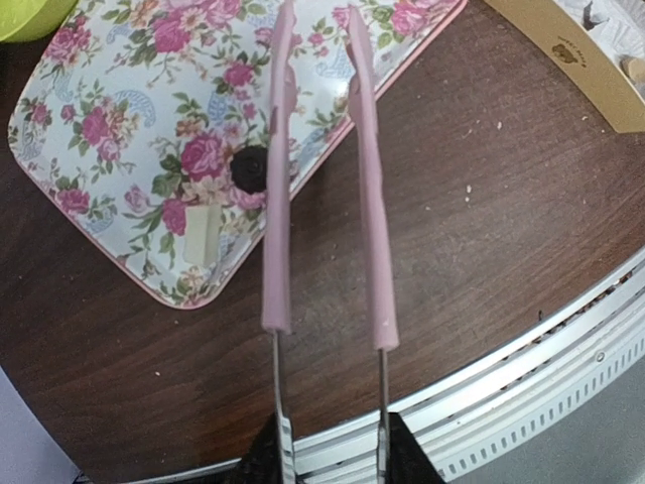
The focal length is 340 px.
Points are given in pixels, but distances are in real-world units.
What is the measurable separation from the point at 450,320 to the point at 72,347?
309 mm

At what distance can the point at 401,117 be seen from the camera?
0.651 feet

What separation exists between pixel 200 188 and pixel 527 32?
0.25m

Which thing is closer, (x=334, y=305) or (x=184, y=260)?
(x=184, y=260)

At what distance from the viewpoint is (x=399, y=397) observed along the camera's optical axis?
243mm

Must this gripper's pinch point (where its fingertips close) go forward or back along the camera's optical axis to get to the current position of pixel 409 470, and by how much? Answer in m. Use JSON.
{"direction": "back", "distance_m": 0.031}

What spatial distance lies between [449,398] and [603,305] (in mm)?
165

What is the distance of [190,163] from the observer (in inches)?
7.60

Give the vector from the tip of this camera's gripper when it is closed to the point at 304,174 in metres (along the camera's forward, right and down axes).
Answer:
(0.091, -0.016, -0.095)

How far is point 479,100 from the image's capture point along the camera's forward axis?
0.20m

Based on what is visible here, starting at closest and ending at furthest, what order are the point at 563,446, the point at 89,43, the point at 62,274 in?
the point at 89,43, the point at 62,274, the point at 563,446

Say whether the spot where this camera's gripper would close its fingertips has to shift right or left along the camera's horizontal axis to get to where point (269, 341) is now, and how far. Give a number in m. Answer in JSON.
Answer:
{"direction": "left", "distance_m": 0.044}

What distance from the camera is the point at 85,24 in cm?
16.3

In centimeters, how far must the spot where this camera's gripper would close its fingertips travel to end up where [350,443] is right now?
18.9

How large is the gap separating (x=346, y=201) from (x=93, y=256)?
7.40 inches

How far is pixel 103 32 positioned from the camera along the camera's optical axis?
0.549 feet

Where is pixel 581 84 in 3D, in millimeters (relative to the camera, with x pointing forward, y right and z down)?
(188, 190, -127)

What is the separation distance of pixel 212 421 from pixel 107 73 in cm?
27.4

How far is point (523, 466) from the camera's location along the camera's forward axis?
0.27 meters

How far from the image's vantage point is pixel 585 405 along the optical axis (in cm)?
25.8

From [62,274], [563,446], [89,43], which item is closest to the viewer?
[89,43]

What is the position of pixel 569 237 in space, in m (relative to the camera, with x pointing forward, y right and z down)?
(0.221, 0.187, -0.011)

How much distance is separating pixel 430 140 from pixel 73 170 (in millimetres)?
247

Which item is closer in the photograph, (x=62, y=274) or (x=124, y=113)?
(x=124, y=113)

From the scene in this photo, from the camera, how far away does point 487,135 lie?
0.20 metres

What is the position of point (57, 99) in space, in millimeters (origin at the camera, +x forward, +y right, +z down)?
(175, -200, -111)

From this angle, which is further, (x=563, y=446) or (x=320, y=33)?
(x=563, y=446)
